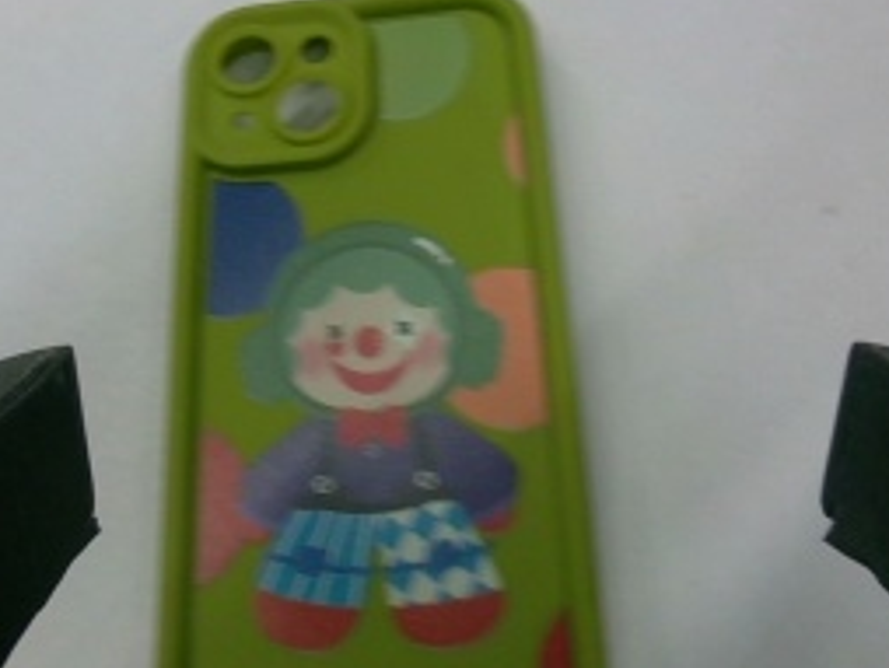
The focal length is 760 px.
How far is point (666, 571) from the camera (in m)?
0.14
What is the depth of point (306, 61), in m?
0.16
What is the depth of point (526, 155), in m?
0.15
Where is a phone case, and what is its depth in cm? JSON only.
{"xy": [383, 585], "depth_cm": 13.1}
